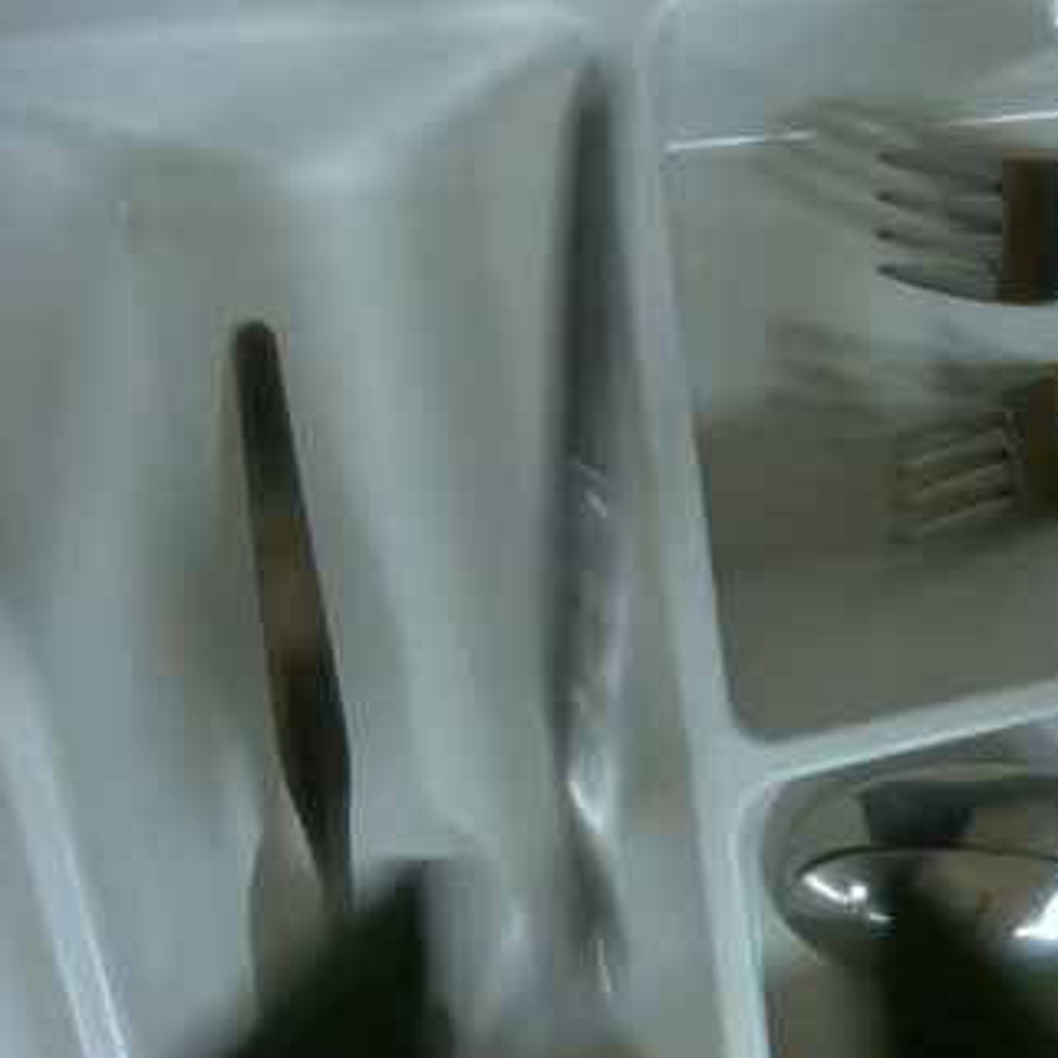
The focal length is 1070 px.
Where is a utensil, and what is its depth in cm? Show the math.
Pixel: (281, 697)
Edge pixels: (251, 323), (337, 923)
Apparent size = √((337 − 251)² + (923 − 323)²) = 606 px
Actual size ≈ 10.2 cm
Distance from the camera = focal length × actual size / apparent size = 1070 × 10.2 / 606 = 18.0 cm
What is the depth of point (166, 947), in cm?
17.8
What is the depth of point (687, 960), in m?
0.160
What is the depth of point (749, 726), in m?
0.148
